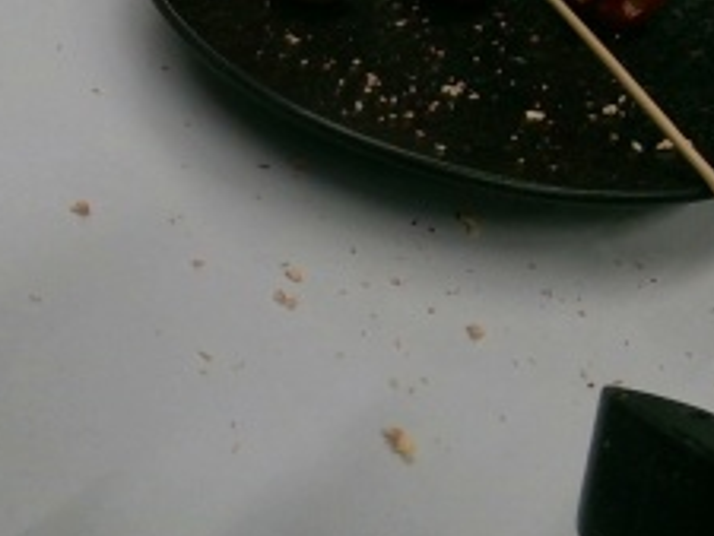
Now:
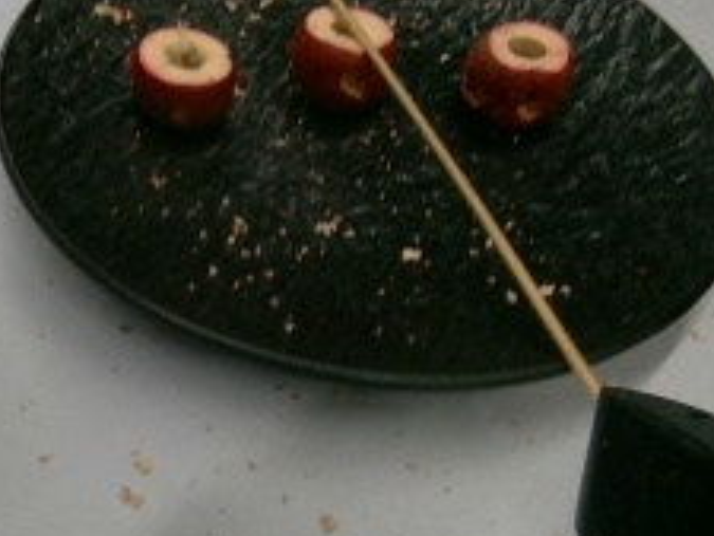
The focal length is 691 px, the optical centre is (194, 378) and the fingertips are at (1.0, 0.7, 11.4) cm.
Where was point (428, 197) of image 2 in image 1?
[542, 75]
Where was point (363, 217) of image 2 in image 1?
[484, 85]
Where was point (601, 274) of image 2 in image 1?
out of view
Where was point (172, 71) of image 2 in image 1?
out of view
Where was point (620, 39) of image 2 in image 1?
out of view
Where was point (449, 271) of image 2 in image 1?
[571, 129]
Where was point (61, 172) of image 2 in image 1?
[207, 17]
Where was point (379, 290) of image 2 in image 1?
[512, 136]
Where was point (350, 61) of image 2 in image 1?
out of view
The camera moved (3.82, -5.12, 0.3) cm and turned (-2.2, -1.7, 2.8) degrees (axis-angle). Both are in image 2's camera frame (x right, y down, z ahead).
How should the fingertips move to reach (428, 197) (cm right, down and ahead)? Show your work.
Same point in image 1: (542, 75)
Lens distortion: small
Corrected for the turn = (542, 75) rotated by (2.2, 1.7, -2.8) degrees = (558, 20)
Disparity in y = 20 - 197 = -177 px
Pixels from centre = 20 - 378 = -358 px
Depth = (focal length × move down - pixels from centre × move ahead) / disparity = (691 × (-5.12) - (-358) × 0.3) / (-177) = (-3537.92 - (-107.4)) / (-177) = -3430.52 / (-177) = 19.4 cm
Right of the camera = (x - centre x) × depth / focal length = (428 - 194) × 19.4 / 691 = 6.6 cm
Down from the camera = (y - centre y) × depth / focal length = (197 - 378) × 19.4 / 691 = -5.1 cm
Offset = (right, down, depth) - fingertips = (6.6, -5.1, 19.4) - (1.0, 0.7, 11.4) = (5.6, -5.8, 8.0) cm
If I closed now, would that point be between the fingertips? no
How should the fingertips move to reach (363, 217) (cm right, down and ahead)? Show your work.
Same point in image 1: (484, 85)
Lens distortion: small
Corrected for the turn = (484, 85) rotated by (2.2, 1.7, -2.8) degrees = (498, 34)
Disparity in y = 34 - 217 = -183 px
Pixels from centre = 34 - 378 = -344 px
Depth = (focal length × move down - pixels from centre × move ahead) / disparity = (691 × (-5.12) - (-344) × 0.3) / (-183) = (-3537.92 - (-103.2)) / (-183) = -3434.72 / (-183) = 18.8 cm
Right of the camera = (x - centre x) × depth / focal length = (363 - 194) × 18.8 / 691 = 4.6 cm
Down from the camera = (y - centre y) × depth / focal length = (217 - 378) × 18.8 / 691 = -4.4 cm
Offset = (right, down, depth) - fingertips = (4.6, -4.4, 18.8) - (1.0, 0.7, 11.4) = (3.6, -5.1, 7.4) cm
If I closed now, would that point be between the fingertips? no
